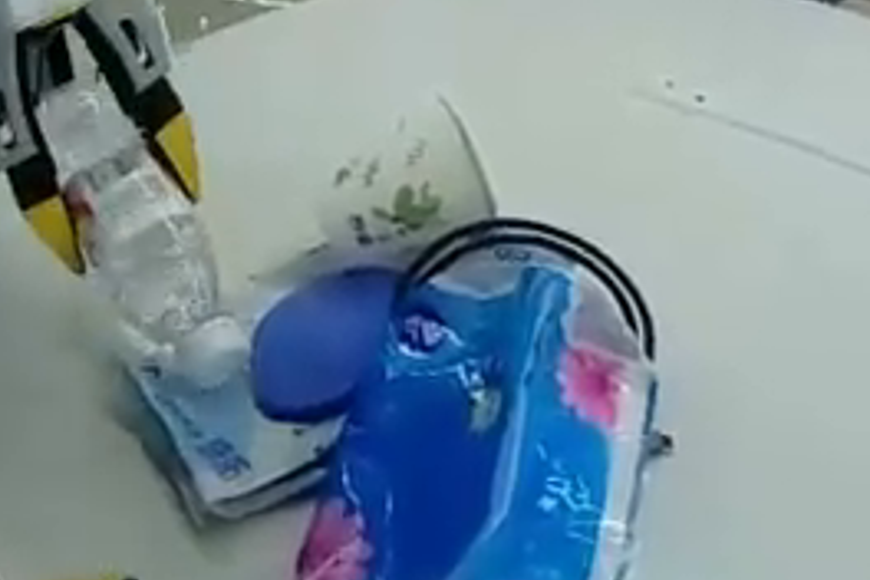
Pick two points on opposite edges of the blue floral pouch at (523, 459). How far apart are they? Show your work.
Real size: about 10.6 cm
Endpoints: (352, 404), (638, 496)
Apparent size = sqrt((638 - 352)^2 + (496 - 404)^2) = 300 px
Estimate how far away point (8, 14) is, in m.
0.171
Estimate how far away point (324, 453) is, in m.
0.260
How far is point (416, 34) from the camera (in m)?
0.683
